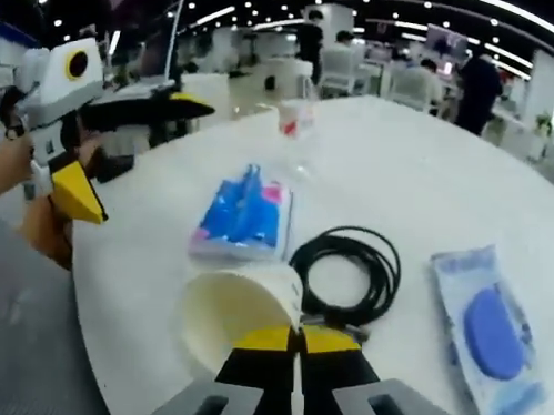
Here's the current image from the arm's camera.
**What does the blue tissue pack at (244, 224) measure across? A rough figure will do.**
For the blue tissue pack at (244, 224), the width is 10 cm.

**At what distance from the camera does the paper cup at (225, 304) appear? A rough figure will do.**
The range from the camera to the paper cup at (225, 304) is 11 cm.

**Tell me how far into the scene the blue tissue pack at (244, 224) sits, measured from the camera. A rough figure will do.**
The image puts the blue tissue pack at (244, 224) at a depth of 24 cm.

